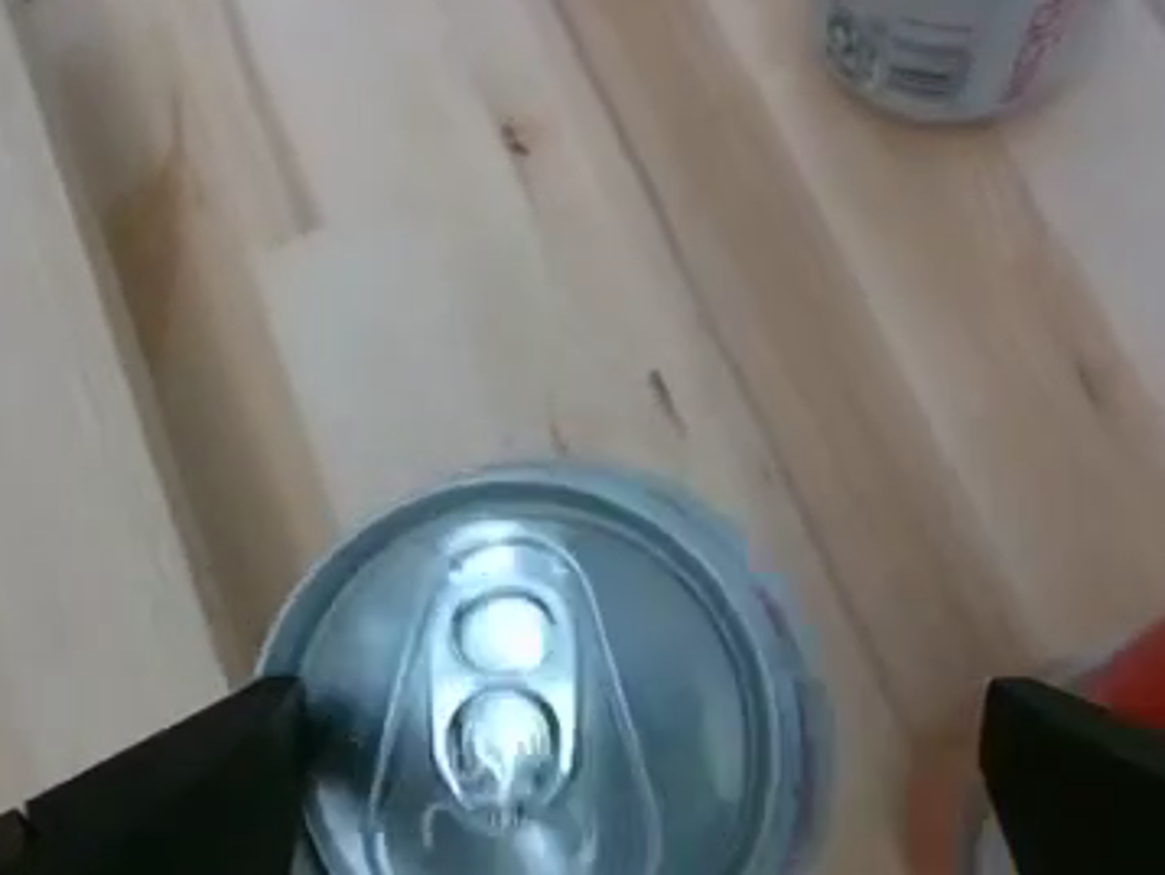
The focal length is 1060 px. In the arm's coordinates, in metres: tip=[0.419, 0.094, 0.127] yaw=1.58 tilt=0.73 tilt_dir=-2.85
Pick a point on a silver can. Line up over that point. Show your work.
Silver can: pixel (525, 746)
Spot straight below the gripper: (647, 730)
Offset right in the picture ≈ -0.012 m
Offset up in the picture ≈ -0.002 m
Picture right, in the arm's axes = (cos(yaw), sin(yaw)) = (cos(1.58), sin(1.58)) = (-0.009, 1.000)
Picture up, in the arm's axes = (-sin(yaw), cos(yaw)) = (-1.000, -0.009)
Move = offset right × picture right + offset up × picture up = -0.012 × (-0.009, 1.000) + (-0.002) × (-1.000, -0.009) = (0.002, -0.012) m
Goal = tip + move = (0.419, 0.094) + (0.002, -0.012) = (0.421, 0.082) m
Distance to move = √(0.002² + (-0.012)²) = 0.012 m
Lined up to begin with (within 0.02 m)? 0.012 < 0.02, so yes
